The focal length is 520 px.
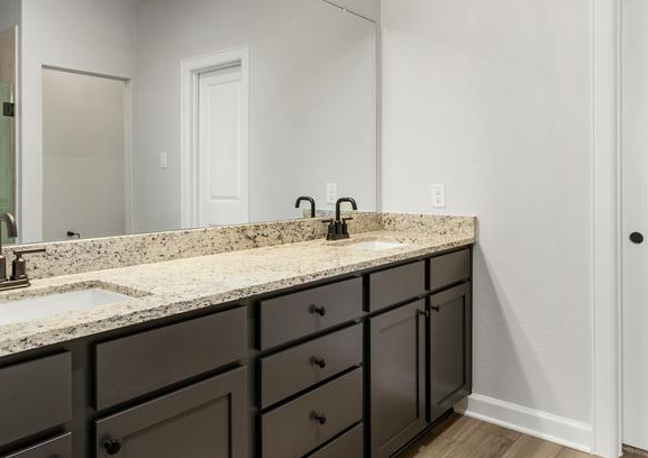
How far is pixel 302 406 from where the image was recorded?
163cm

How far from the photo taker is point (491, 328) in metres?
2.62

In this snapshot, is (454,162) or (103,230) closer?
(103,230)

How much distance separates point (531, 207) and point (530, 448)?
3.52 feet

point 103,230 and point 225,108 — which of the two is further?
point 225,108

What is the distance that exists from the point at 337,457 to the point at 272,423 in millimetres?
394

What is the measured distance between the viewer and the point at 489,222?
8.43 feet

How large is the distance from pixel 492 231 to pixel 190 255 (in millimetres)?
1459

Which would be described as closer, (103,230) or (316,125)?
(103,230)

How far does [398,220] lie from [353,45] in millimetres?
989

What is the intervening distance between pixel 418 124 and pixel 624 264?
1.16 m

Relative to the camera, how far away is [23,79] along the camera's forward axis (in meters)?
1.49

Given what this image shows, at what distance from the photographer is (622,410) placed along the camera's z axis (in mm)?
2349

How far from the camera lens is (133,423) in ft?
3.82

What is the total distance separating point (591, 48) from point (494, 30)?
45cm

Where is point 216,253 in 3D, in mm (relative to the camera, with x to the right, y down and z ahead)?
(-438, 93, 2085)

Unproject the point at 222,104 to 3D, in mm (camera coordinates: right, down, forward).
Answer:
(-432, -531, 2152)

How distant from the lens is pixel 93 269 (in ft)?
5.44

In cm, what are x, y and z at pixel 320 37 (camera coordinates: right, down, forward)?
(-2, -98, 256)

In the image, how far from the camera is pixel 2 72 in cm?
143

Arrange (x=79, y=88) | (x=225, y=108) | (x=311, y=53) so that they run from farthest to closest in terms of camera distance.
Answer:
(x=311, y=53) > (x=225, y=108) > (x=79, y=88)

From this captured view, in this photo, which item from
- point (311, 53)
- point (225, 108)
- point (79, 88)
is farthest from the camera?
point (311, 53)

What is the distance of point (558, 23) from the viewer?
7.52 ft
